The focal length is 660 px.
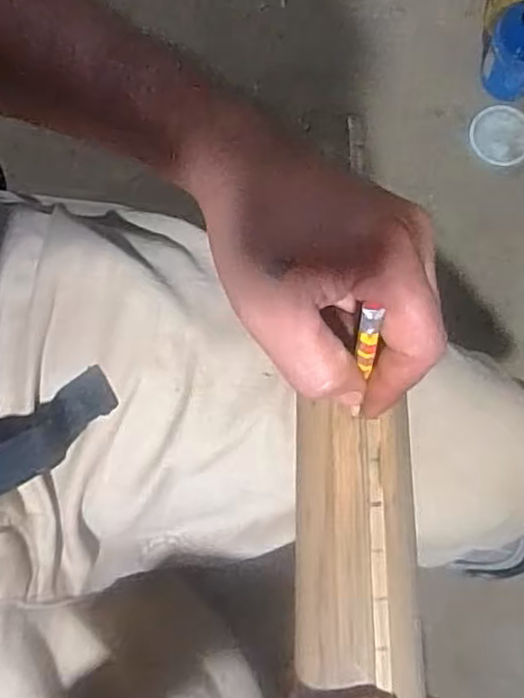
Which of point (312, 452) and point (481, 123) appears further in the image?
point (481, 123)

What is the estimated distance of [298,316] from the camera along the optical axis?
247mm

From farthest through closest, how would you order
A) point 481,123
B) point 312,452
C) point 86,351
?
point 481,123 > point 86,351 > point 312,452

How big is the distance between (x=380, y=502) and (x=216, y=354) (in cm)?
11.3

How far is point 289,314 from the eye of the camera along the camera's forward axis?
0.813ft

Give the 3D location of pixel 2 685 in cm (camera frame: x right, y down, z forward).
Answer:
(-11.0, 14.2, 34.2)

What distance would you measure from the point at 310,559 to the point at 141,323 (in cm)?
14.4

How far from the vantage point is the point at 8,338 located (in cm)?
35.7

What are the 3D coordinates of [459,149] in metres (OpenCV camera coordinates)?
(0.276, -0.278, 0.864)

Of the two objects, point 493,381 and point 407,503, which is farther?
point 493,381

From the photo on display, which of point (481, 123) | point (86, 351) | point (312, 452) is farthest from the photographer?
point (481, 123)

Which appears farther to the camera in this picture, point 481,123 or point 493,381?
point 481,123

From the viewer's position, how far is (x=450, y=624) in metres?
0.80

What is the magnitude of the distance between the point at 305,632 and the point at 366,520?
4.9 cm

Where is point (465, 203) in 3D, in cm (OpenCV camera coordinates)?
(27.8, -19.8, 85.3)

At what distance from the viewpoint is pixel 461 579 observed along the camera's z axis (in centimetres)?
79.3

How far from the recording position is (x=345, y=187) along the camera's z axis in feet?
0.81

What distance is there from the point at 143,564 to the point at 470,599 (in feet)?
1.60

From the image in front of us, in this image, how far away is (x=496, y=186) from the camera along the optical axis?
84.6cm

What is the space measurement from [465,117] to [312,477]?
0.72 meters

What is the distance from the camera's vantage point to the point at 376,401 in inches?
10.54

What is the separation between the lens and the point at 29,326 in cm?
35.8

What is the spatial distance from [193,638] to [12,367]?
22.2 cm
